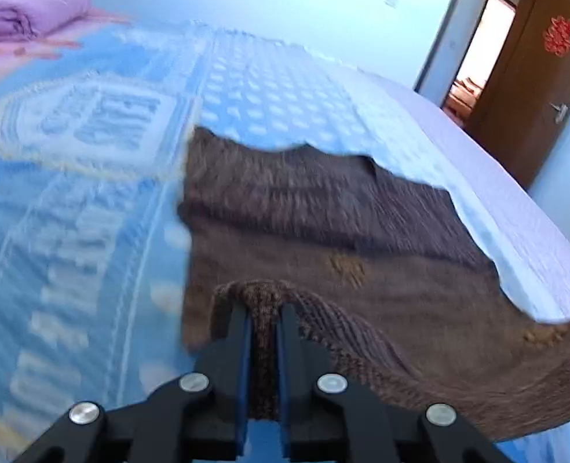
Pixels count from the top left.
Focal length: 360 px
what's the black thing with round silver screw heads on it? a gripper
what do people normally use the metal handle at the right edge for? opening and closing the door
From this vantage point, how far off is the brown knitted sweater at [331, 223]? [centimetres] Just the number. 41.0
whether pixel [161, 415] is farther from the viewer than pixel [375, 299]
True or false? False.
pixel [479, 115] or pixel [2, 221] nearer to camera pixel [2, 221]
between pixel [409, 70] and pixel [263, 263] which is further from camera pixel [409, 70]
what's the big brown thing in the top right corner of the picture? it's a door standing partly open.
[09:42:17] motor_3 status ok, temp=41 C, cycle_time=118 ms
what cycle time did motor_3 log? motor_3 logged a cycle time of 118 ms.
